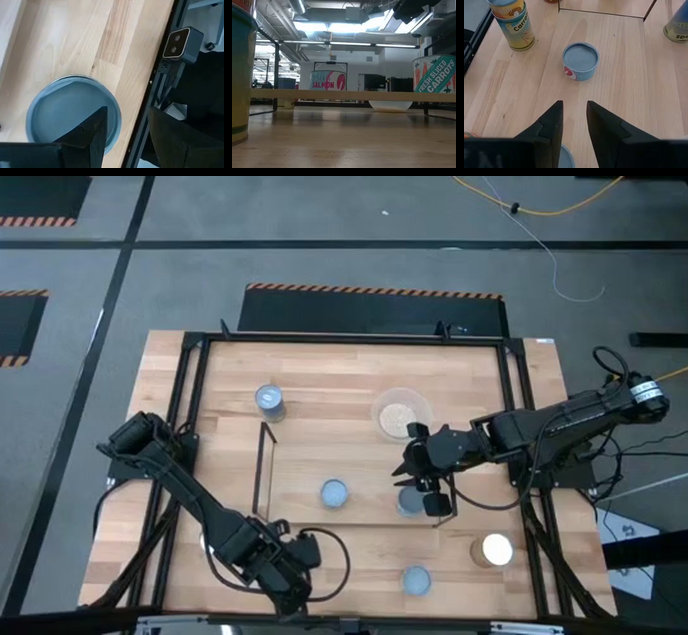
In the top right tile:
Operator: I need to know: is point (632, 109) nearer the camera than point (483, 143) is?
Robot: no
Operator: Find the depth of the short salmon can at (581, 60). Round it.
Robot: 27 centimetres
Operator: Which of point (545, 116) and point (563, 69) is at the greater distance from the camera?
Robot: point (563, 69)
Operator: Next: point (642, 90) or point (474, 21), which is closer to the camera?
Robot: point (642, 90)
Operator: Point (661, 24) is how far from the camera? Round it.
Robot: 42 centimetres
